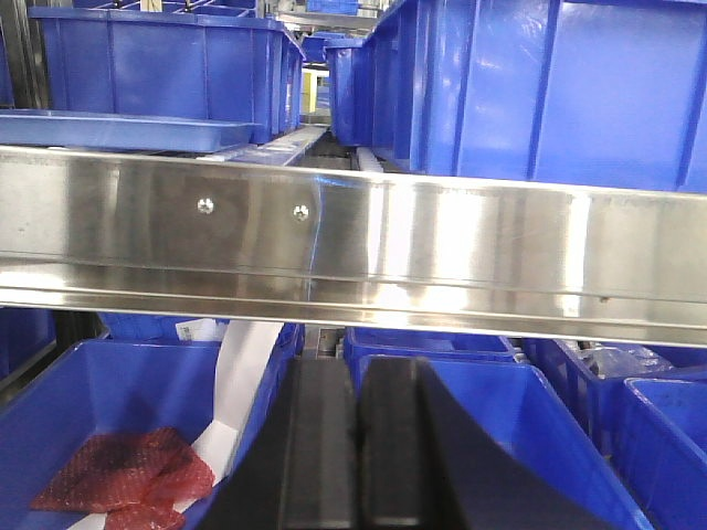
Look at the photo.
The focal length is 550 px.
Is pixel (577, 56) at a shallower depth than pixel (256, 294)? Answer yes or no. no
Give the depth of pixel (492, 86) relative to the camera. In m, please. 0.421m
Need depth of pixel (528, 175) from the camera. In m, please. 0.439m
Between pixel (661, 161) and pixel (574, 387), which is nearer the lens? pixel (661, 161)
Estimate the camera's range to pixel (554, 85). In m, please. 0.416m
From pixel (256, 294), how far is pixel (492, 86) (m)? 0.239m
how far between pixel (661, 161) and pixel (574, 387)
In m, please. 0.583m
